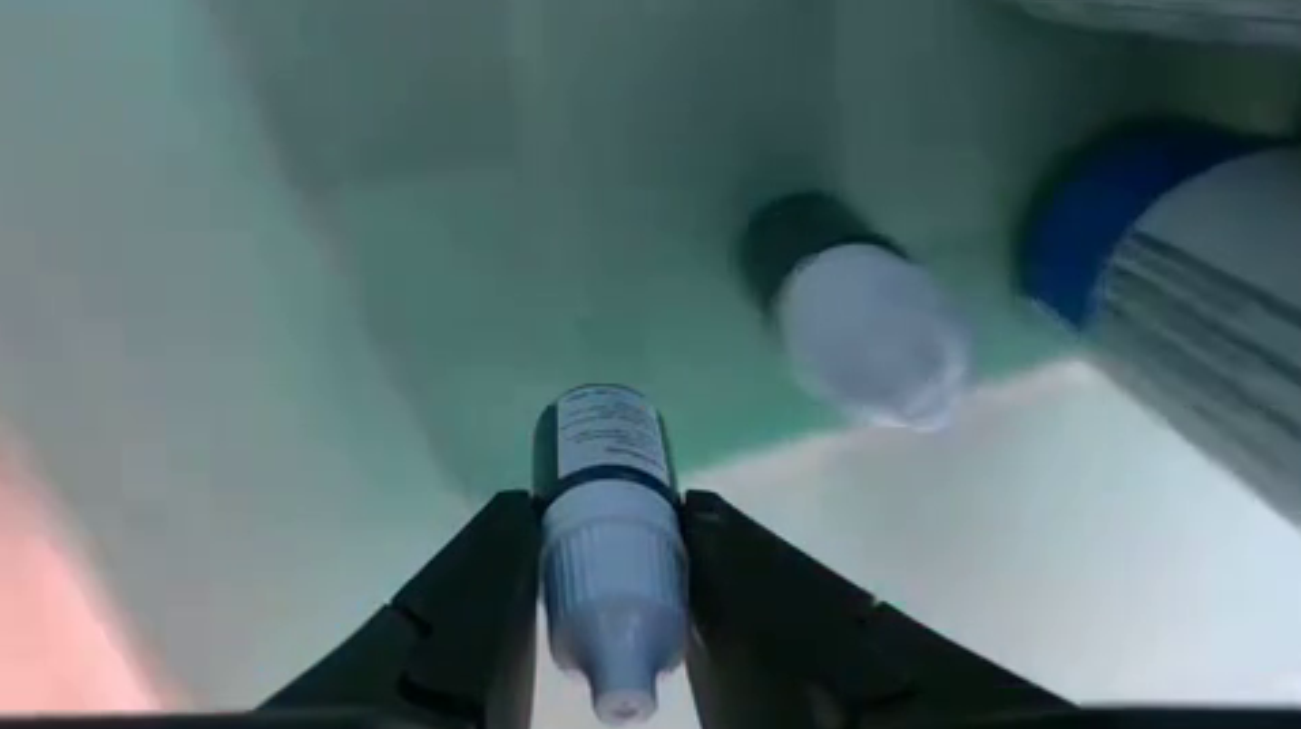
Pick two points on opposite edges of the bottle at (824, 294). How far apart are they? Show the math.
Physical size ≈ 3.8 cm
Opposite edges: (746, 226), (955, 408)
Size in the image = sqrt((955 - 746)^2 + (408 - 226)^2) = 277 px
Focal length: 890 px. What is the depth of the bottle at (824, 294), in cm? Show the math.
Distance = focal length * physical size / size in the image = 890 * 3.8 / 277 = 12.2 cm
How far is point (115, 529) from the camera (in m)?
0.155
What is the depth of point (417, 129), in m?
0.123
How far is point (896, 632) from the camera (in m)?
0.069
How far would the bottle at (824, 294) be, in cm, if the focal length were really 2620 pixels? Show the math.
Distance = focal length * physical size / size in the image = 2620 * 3.8 / 277 = 35.9 cm
